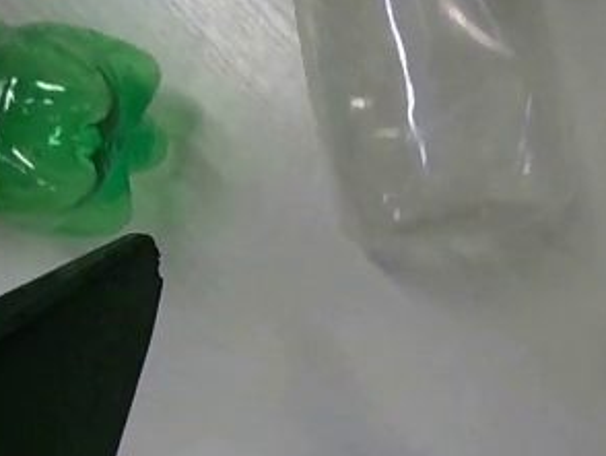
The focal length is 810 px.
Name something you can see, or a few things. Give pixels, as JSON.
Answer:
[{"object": "plain clear bottle", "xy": [431, 15]}]

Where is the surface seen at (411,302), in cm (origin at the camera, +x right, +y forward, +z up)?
(3.6, 27.0, -2.4)

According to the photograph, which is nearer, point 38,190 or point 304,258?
point 38,190

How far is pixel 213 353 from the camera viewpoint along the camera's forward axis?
27.6 centimetres

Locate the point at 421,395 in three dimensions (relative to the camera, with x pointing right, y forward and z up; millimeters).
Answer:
(39, 270, -55)

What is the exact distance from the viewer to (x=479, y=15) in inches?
10.36

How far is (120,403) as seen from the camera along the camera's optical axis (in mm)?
141

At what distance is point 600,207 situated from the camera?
262 mm

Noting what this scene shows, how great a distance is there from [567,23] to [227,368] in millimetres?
162

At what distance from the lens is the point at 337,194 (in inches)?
10.69

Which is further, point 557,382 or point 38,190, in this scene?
point 557,382

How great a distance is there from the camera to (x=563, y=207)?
0.865ft

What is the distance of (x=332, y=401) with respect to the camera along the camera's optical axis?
0.27m

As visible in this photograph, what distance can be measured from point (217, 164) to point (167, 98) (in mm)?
28

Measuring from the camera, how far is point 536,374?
266 mm

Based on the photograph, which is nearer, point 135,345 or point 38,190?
point 135,345

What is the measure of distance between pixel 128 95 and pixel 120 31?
0.174ft
